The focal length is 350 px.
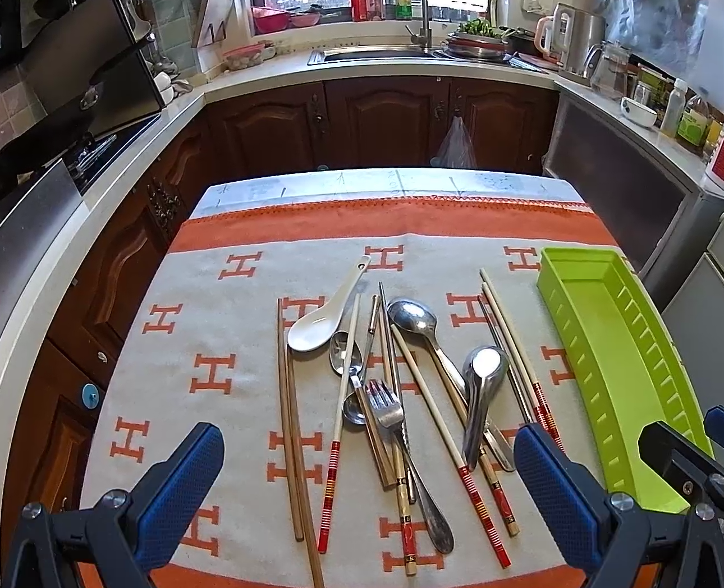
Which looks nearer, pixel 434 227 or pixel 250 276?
pixel 250 276

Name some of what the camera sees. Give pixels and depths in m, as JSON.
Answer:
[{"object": "empty green tray", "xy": [625, 363], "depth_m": 0.281}, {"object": "sink", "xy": [378, 52], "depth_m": 1.025}, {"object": "fork", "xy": [386, 405], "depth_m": 0.261}, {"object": "orange-and-beige cloth", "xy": [210, 375], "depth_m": 0.303}, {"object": "white ceramic spoon", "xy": [319, 326], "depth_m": 0.327}]

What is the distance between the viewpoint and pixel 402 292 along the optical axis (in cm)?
36.2

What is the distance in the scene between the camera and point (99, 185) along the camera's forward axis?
0.445m

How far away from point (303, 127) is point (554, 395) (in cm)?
94.8

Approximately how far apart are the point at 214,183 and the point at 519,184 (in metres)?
0.817

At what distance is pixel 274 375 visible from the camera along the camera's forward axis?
301 millimetres

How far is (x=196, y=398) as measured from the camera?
286 millimetres

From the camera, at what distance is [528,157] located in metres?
1.049

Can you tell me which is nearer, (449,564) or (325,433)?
(449,564)

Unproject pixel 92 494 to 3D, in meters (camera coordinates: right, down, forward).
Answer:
(-0.264, 0.183, 0.213)

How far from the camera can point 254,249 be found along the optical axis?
16.67 inches

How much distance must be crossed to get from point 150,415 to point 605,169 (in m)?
1.066

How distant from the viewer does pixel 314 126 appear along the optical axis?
0.933 m

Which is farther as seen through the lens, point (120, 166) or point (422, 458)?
point (120, 166)

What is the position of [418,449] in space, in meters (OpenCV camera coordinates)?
(0.045, 0.121, 0.250)

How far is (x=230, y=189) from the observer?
1.794ft

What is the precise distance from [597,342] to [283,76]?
3.103ft
